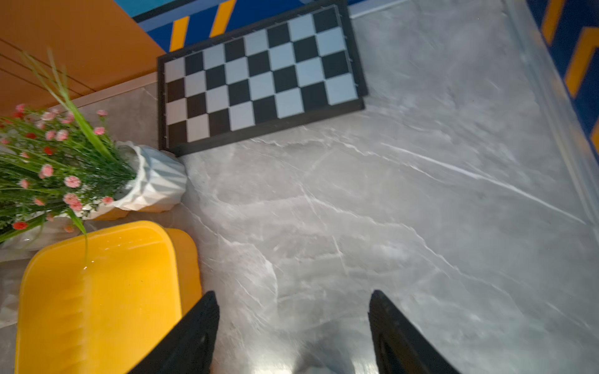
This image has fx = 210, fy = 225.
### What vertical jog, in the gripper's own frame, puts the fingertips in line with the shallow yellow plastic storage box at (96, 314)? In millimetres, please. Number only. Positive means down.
243

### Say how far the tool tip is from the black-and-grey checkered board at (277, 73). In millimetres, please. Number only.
290

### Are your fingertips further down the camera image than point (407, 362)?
no

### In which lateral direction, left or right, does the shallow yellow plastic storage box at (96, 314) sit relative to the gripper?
left

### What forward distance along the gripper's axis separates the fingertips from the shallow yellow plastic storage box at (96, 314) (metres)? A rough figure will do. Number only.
0.15

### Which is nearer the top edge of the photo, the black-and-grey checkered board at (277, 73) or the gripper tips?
the black-and-grey checkered board at (277, 73)

